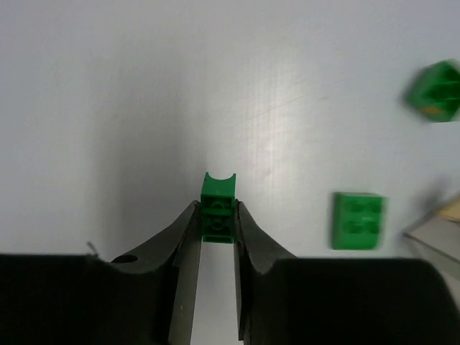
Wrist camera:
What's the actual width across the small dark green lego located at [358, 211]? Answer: Around 1.4 inches, I'd say.
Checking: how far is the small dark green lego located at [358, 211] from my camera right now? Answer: Its depth is about 8.2 inches.
